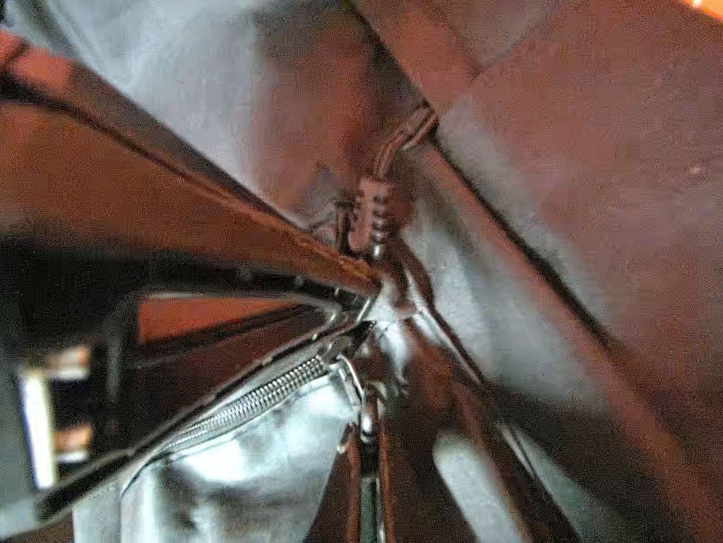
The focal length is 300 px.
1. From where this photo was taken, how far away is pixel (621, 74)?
3.0 inches
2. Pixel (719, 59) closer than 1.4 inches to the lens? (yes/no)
no
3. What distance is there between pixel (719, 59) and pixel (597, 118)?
1.0 inches
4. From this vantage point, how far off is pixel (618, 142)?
2.9 inches
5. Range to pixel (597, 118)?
3.0 inches
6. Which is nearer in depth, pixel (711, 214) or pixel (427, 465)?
pixel (711, 214)
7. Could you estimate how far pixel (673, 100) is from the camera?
2.7 inches
